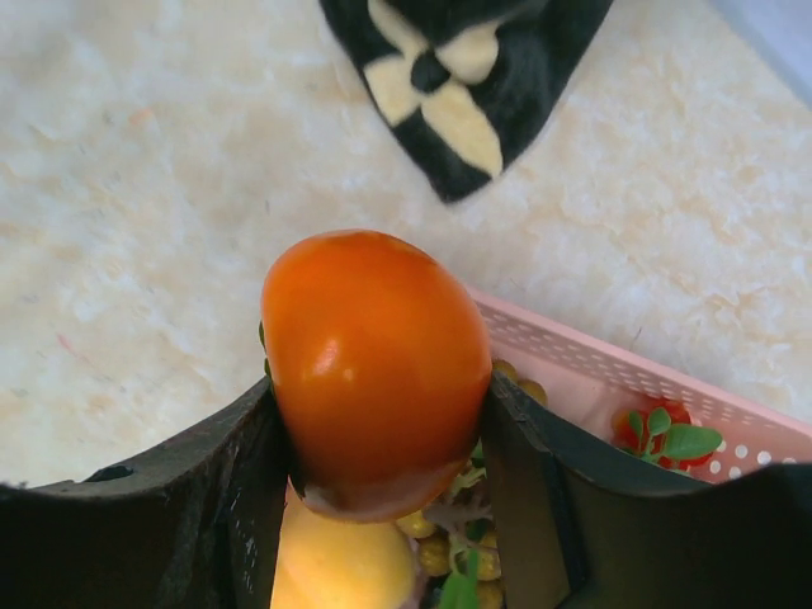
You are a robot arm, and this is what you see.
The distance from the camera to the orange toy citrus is 4.3 in.
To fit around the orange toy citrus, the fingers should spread 2.1 in.
